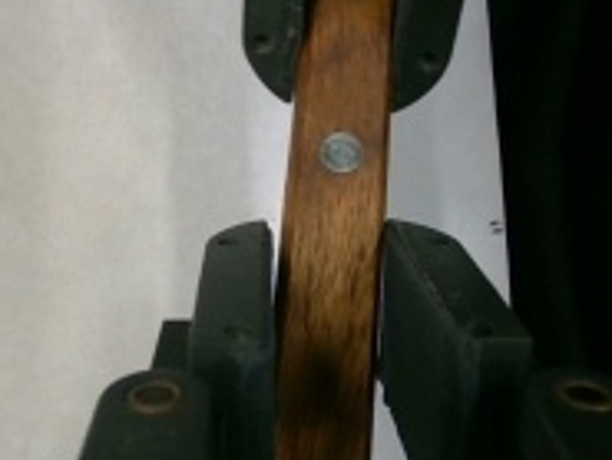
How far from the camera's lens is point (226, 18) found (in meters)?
0.159

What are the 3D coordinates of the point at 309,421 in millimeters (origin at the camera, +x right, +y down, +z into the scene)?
(0, 23, 87)

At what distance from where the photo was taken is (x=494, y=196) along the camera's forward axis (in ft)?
0.509

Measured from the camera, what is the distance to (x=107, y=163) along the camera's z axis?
0.509 feet

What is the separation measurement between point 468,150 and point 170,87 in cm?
6.6

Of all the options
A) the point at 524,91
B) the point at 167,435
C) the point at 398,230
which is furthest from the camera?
the point at 524,91

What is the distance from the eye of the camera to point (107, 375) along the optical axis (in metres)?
0.151

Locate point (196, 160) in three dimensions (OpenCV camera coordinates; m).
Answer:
(-0.024, -0.015, 0.155)

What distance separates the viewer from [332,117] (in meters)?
0.090

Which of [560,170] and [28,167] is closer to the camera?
[28,167]

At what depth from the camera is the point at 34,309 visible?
0.152 metres

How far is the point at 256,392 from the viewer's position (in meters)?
0.070

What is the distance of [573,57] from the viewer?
19.6 centimetres

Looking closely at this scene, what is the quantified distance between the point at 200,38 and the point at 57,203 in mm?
48

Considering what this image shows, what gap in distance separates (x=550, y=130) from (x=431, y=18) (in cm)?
10.9

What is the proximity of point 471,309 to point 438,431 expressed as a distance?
0.013 metres

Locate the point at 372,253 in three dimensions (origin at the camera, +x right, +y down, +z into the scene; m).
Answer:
(0.008, 0.003, 0.089)

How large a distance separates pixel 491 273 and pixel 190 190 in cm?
6.6

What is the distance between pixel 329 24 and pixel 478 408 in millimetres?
50

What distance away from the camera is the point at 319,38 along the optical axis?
9.1cm

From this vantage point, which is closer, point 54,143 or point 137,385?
point 137,385

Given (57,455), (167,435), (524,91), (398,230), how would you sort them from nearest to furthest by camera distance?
(167,435), (398,230), (57,455), (524,91)
